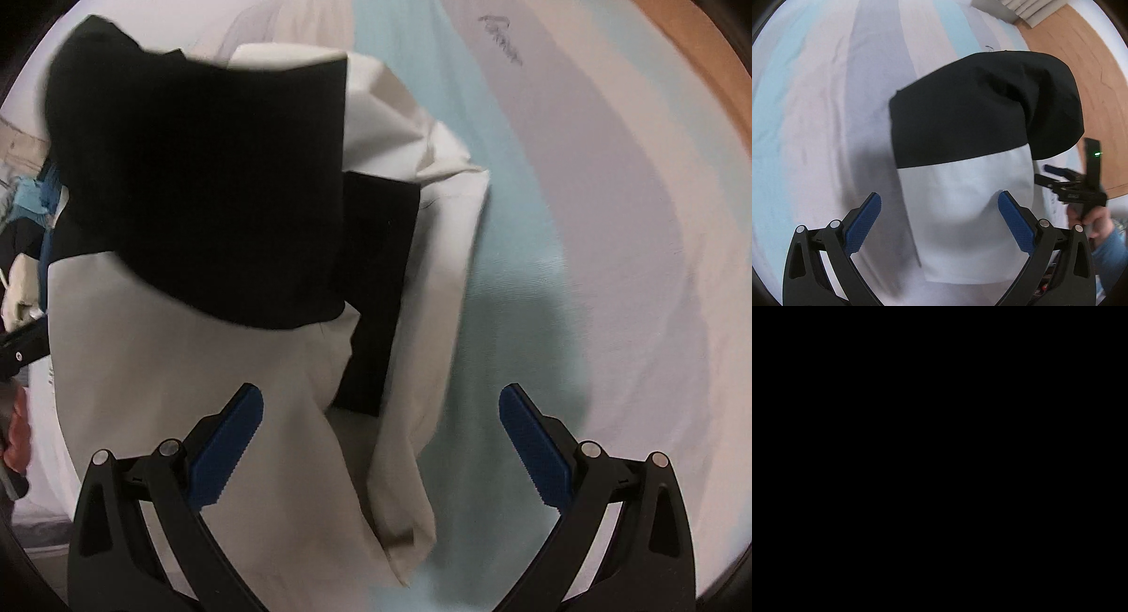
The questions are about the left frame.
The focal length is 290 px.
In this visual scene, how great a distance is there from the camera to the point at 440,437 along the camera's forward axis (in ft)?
0.52

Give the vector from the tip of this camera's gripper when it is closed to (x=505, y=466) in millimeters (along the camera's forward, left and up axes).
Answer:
(14, -74, -60)

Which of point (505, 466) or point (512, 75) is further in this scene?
point (512, 75)

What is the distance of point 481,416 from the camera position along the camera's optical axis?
155 millimetres

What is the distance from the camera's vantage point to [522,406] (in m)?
0.09

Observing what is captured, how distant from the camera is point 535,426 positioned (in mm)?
79

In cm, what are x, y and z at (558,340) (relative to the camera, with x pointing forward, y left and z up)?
(15.4, -11.0, -2.1)

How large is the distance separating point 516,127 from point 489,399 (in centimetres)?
24.0

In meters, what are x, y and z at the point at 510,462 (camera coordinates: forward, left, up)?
(0.144, -0.079, -0.094)

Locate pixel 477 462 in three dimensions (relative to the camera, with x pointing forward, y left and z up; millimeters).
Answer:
(148, -58, -93)

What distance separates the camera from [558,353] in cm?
15.2

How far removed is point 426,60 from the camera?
25.2 centimetres

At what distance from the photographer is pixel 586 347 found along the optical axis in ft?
0.49

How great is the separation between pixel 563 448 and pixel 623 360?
0.13 m

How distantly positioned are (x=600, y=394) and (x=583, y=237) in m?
0.11

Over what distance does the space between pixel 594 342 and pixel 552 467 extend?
12.3cm

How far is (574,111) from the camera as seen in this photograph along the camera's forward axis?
0.20 metres

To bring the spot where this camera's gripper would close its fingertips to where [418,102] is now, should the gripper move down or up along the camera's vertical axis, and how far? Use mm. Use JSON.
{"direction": "up", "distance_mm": 245}

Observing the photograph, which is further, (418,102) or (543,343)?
(418,102)

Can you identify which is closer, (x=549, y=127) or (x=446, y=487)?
(x=446, y=487)

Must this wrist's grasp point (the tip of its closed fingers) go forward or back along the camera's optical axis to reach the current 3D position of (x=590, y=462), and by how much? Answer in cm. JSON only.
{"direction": "back", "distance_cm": 7.4}

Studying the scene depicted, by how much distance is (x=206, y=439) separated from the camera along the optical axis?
70 millimetres

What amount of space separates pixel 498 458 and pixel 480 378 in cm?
5.2

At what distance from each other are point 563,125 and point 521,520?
0.34 metres

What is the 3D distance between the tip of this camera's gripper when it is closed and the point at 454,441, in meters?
0.07
